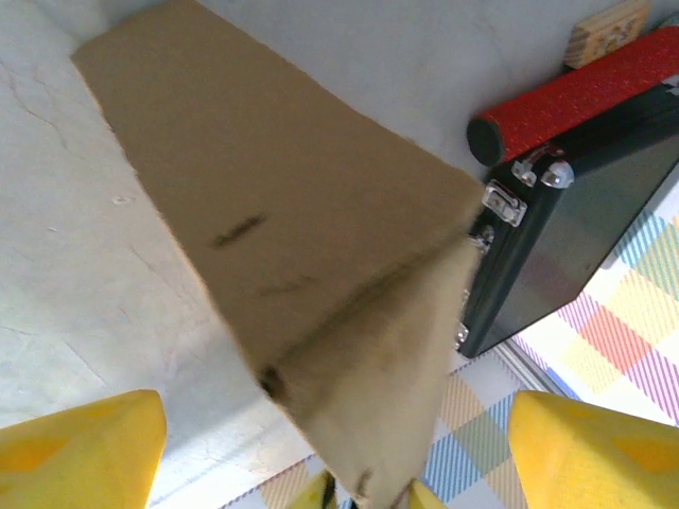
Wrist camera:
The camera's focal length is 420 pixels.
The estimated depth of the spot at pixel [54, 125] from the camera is 175 millimetres.
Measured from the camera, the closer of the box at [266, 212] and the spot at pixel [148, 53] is the box at [266, 212].
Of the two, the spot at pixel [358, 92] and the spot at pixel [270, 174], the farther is the spot at pixel [358, 92].
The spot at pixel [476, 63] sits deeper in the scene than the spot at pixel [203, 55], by 139 millimetres.
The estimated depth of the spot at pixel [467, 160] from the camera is 341 millimetres.
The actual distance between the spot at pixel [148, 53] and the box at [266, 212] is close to 93 millimetres.
